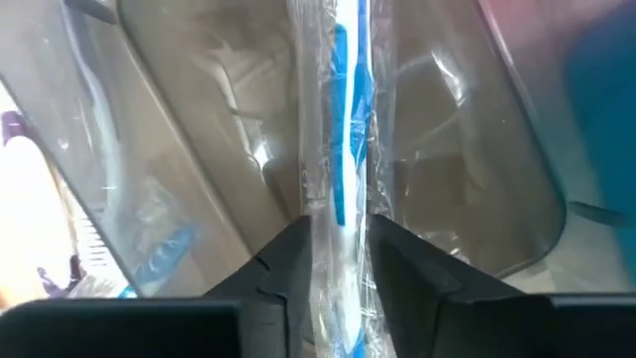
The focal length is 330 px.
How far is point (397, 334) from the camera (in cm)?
8.1
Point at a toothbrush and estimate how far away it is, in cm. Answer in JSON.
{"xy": [352, 89], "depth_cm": 9.5}
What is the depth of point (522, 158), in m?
0.124
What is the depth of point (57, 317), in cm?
3.5
